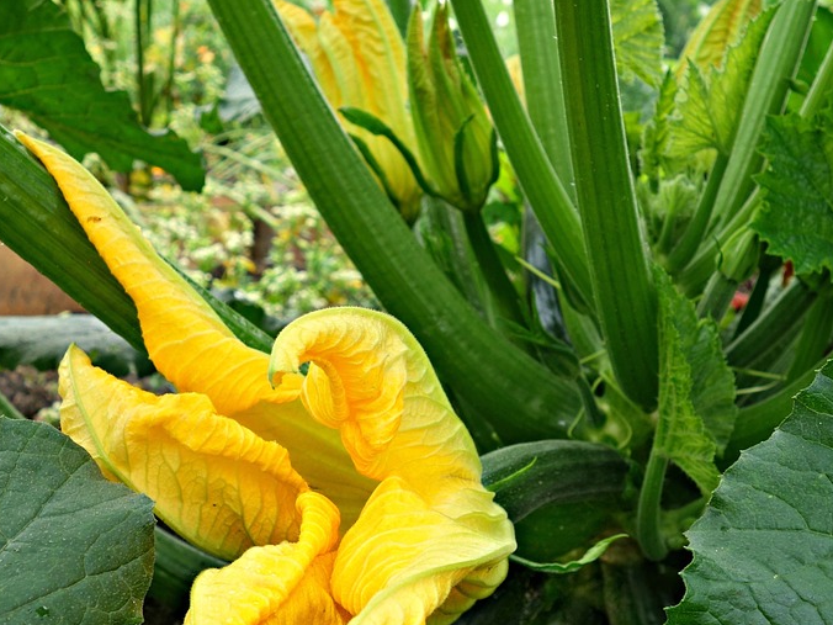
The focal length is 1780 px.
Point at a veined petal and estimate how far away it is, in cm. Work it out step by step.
Position in the image: (164, 298)
Endpoints: (26, 134), (249, 406)
Size in the image = sqrt((249 - 26)^2 + (406 - 134)^2) = 352 px
True size: about 11.6 cm
Depth = focal length * true size / size in the image = 1780 * 11.6 / 352 = 58.7 cm
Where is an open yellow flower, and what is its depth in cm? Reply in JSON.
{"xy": [286, 480], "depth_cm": 58.2}
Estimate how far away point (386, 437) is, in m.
0.567
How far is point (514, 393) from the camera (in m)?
0.694
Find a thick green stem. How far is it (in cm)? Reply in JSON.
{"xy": [509, 109], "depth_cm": 68.3}
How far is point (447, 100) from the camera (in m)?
0.701
